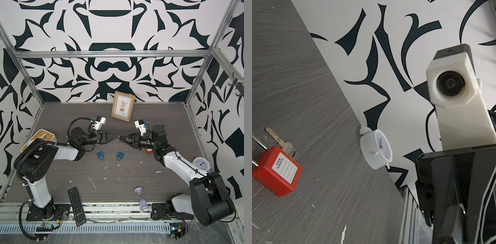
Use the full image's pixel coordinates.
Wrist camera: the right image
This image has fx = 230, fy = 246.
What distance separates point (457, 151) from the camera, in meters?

0.184 m

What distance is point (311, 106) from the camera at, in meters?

0.474 m

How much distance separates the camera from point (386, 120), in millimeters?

694 mm

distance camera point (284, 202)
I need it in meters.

0.329 m

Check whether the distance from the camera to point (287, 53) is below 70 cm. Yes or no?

yes

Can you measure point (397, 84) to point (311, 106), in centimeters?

26.4 cm

